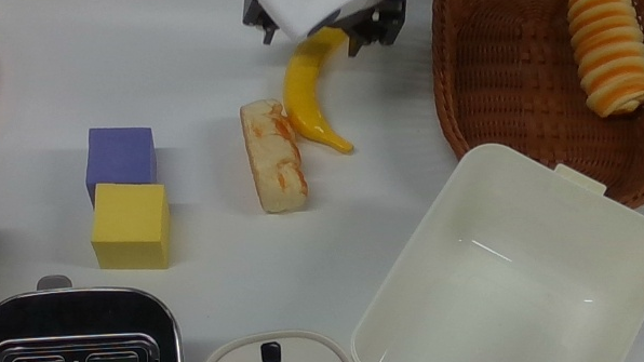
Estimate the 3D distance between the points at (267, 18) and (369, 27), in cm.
9.9
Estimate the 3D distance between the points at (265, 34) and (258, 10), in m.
0.06
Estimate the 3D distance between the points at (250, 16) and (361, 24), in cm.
10.6
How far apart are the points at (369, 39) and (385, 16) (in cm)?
4.2
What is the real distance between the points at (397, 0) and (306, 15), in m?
0.15
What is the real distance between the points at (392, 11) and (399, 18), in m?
0.009
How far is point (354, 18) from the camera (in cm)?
83.8
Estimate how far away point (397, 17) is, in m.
0.88
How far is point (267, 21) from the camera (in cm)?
91.4
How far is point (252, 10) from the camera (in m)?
0.89
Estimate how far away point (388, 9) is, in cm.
88.0
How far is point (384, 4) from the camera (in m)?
0.88
